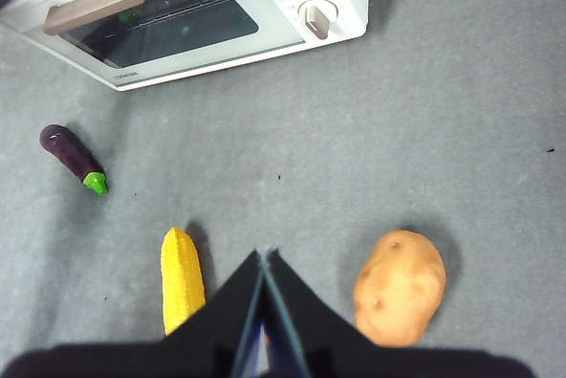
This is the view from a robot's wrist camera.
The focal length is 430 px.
On which side, left or right, of the fingers is the corn near (182, 277)?
Left.

does the gripper need to shift left to line up with the potato near (399, 288)
Write 1 for yes and 0 for no.
0

How far forward of the tool tip is the corn near (182, 277), along the tool axis?
26.9 cm.

How far does the hand need to go straight ahead to be even with the potato near (399, 288)?
15.8 cm.

